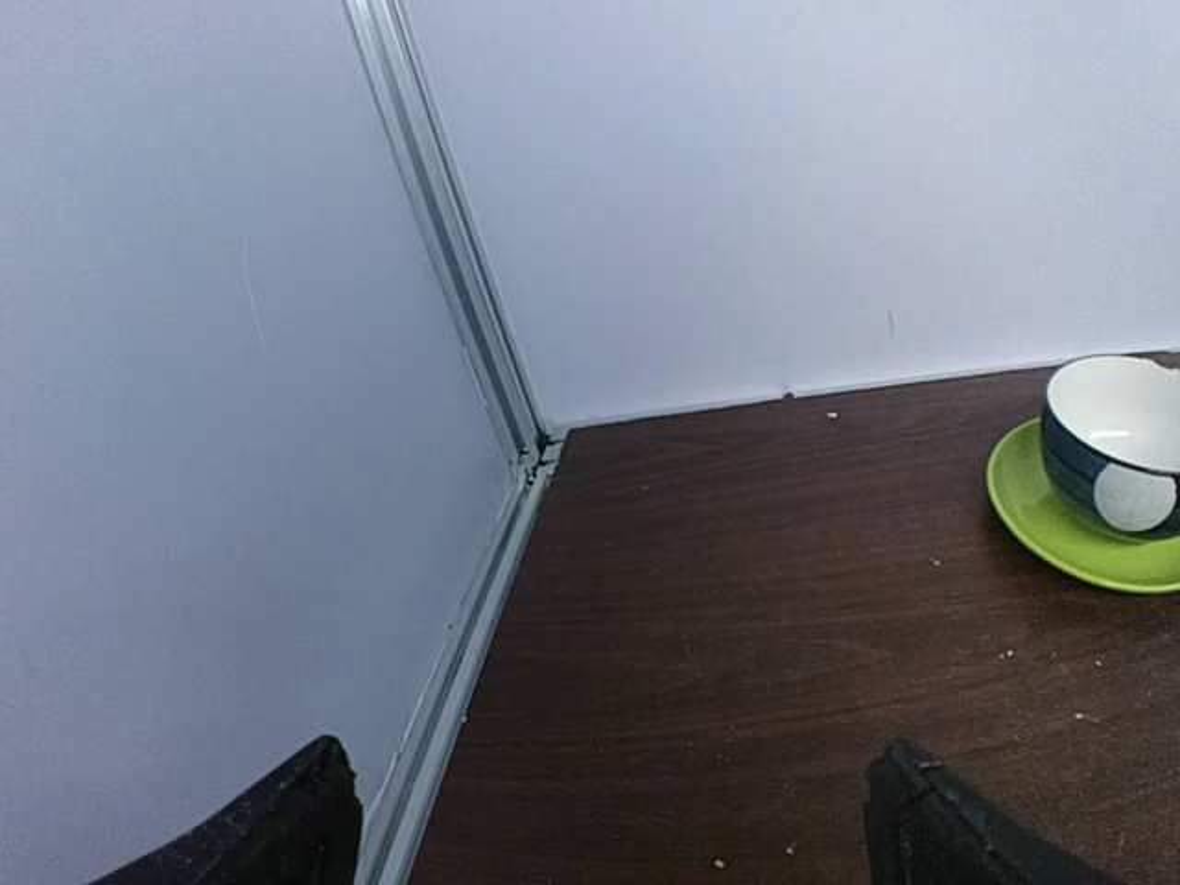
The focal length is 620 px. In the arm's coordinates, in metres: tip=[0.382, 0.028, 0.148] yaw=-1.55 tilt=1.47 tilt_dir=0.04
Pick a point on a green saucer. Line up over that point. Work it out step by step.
Green saucer: pixel (1129, 566)
Where the gripper would land: below the picture
Offset right in the picture ≈ 0.232 m
Offset up in the picture ≈ 0.119 m
Picture right, in the arm's axes = (cos(yaw), sin(yaw)) = (cos(-1.55), sin(-1.55)) = (0.021, -1.000)
Picture up, in the arm's axes = (-sin(yaw), cos(yaw)) = (1.000, 0.021)
Move = offset right * picture right + offset up * picture up = 0.232 * (0.021, -1.000) + 0.119 * (1.000, 0.021) = (0.124, -0.230) m
New position = tip + move = (0.382, 0.028) + (0.124, -0.230) = (0.506, -0.202) m
Length of the move = sqrt(0.124^2 + (-0.230)^2) = 0.261 m
Lined up to begin with (within 0.02 m)? 0.261 >= 0.02, so no
